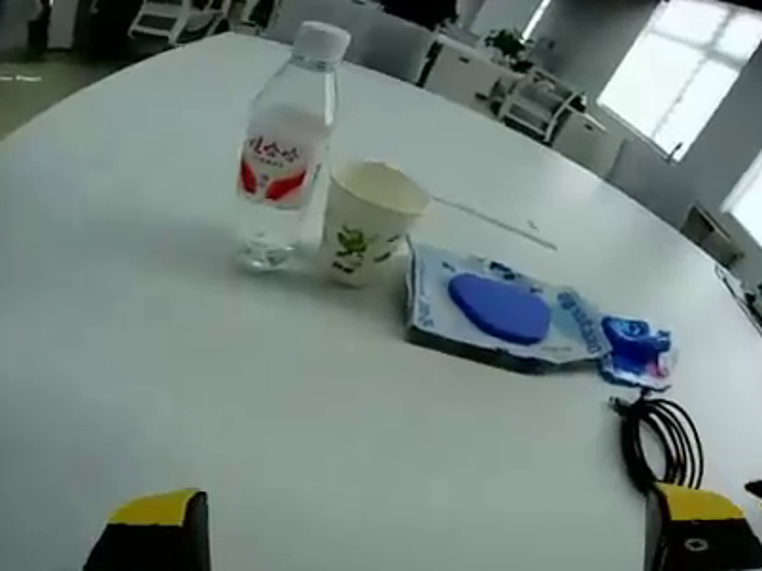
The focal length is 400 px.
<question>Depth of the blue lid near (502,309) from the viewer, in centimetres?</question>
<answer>35.4cm</answer>
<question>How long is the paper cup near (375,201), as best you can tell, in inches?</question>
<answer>3.7in</answer>
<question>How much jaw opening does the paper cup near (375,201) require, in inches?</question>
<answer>2.4in</answer>
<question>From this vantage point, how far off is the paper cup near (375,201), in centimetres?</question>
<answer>27.5cm</answer>
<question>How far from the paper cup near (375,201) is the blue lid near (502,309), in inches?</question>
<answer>5.9in</answer>
